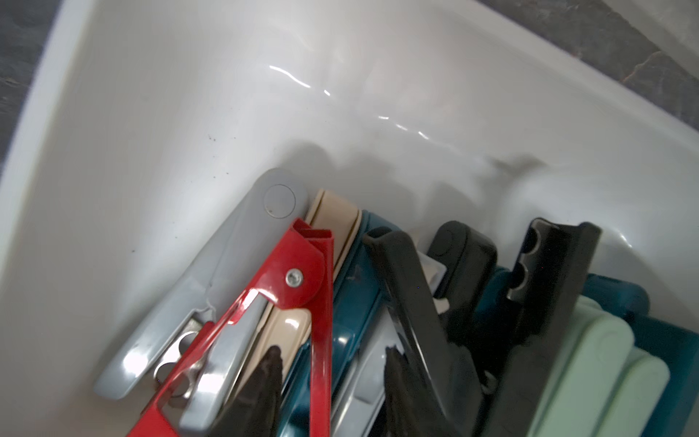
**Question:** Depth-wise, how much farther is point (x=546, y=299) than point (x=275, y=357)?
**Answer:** 1.6 inches

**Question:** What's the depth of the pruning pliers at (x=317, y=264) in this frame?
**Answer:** 4.0 inches

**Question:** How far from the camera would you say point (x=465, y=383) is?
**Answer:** 4.8 inches

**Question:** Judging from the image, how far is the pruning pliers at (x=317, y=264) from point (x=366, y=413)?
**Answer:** 3.4 inches

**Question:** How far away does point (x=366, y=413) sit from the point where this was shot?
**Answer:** 5.1 inches

